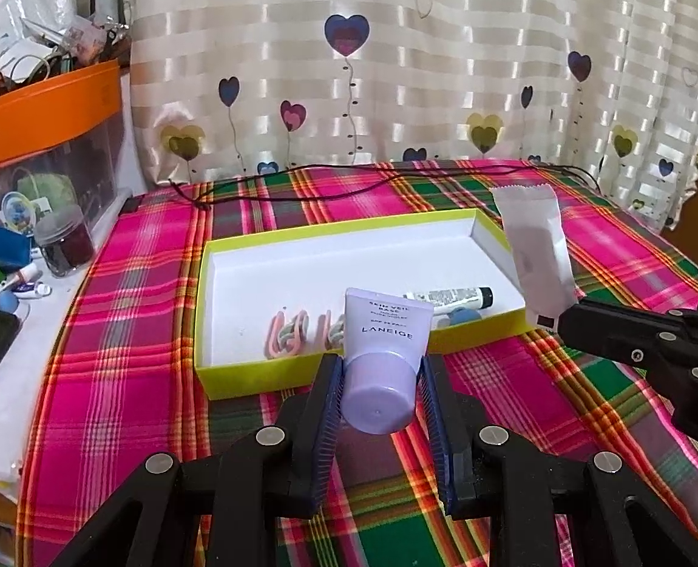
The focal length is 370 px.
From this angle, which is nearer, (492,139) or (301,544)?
(301,544)

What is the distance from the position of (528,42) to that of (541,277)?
1.963ft

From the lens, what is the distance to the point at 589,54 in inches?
20.99

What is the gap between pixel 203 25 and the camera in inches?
15.01

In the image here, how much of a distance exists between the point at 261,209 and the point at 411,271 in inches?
8.46

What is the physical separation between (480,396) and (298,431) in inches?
7.52

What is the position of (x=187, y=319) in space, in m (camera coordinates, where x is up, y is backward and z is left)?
(-0.031, -0.298, 0.138)

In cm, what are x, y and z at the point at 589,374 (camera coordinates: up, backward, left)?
(-7.5, -24.5, -18.7)

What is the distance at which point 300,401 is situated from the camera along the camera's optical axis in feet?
0.329

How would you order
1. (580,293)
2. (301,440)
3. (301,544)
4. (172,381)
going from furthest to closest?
1. (580,293)
2. (172,381)
3. (301,544)
4. (301,440)

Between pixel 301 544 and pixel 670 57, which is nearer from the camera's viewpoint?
pixel 301 544

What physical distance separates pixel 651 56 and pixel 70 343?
3.536ft

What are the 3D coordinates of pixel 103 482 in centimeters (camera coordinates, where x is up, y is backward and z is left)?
(-12.9, -18.0, 16.3)

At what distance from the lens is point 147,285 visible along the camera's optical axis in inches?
13.28

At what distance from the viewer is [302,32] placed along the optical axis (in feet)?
1.481

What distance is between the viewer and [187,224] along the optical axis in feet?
1.411

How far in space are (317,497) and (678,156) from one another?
1.093 m

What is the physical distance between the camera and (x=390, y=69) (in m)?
0.499

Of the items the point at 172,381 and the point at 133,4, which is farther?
the point at 133,4

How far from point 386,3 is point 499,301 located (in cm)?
43.7

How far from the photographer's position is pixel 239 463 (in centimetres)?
7.3

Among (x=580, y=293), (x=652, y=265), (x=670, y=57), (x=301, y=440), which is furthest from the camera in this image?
(x=670, y=57)

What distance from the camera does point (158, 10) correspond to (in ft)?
1.088
